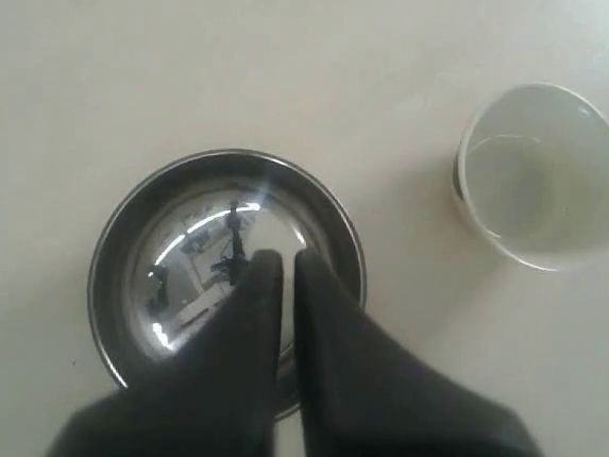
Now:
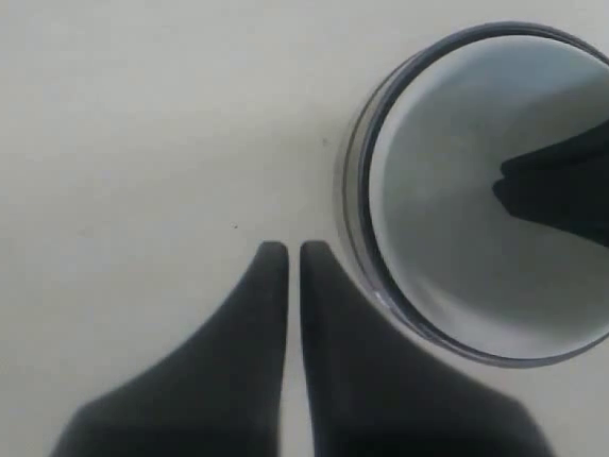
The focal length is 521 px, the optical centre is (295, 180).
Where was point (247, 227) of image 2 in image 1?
[88, 357]
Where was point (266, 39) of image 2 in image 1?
[72, 187]
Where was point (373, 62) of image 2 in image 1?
hidden
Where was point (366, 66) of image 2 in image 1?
hidden
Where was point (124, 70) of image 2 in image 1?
out of view
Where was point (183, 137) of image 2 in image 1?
[12, 294]
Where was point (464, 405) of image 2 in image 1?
on the gripper
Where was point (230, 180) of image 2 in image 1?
[64, 319]
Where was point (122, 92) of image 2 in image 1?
out of view
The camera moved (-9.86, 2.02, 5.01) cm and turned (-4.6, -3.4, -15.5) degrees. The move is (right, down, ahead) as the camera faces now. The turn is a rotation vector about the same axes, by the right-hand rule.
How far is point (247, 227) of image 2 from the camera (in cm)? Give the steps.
Match in image 1: (88, 357)
Lens distortion: small
Corrected for the turn = (88, 357) rotated by (4.6, 3.4, 15.5) degrees = (94, 254)
Disparity in x = 94 - 247 = -153 px
Pixels from centre = 94 - 295 = -201 px
Depth = (focal length × move right - pixels from centre × move ahead) / disparity = (521 × (-9.86) - (-201) × 5.01) / (-153) = (-5137.06 - (-1007.01)) / (-153) = -4130.05 / (-153) = 27.0 cm
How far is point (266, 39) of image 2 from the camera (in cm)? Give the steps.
Match in image 1: (72, 187)
Lens distortion: small
Corrected for the turn = (72, 187) rotated by (4.6, 3.4, 15.5) degrees = (118, 91)
Disparity in x = 118 - 266 = -148 px
Pixels from centre = 118 - 295 = -177 px
Depth = (focal length × move right - pixels from centre × move ahead) / disparity = (521 × (-9.86) - (-177) × 5.01) / (-148) = (-5137.06 - (-886.77)) / (-148) = -4250.29 / (-148) = 28.7 cm
